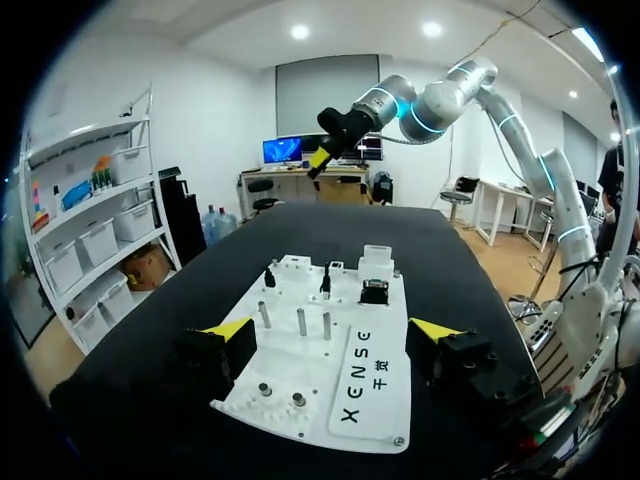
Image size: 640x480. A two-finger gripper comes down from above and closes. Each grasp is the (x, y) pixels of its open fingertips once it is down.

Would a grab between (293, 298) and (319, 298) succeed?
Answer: No

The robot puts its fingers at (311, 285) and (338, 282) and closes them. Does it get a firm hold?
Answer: Yes

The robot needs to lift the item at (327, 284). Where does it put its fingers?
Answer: [[312, 285], [336, 284]]

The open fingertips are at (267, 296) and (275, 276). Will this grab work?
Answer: Yes

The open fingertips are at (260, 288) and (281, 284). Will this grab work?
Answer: Yes

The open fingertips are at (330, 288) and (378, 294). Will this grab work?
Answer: No

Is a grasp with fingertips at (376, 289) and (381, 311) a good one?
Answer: Yes

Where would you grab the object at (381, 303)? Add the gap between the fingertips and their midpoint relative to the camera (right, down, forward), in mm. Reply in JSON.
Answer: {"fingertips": [[348, 296], [400, 302]], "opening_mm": 74, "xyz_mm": [63, 78, 288]}

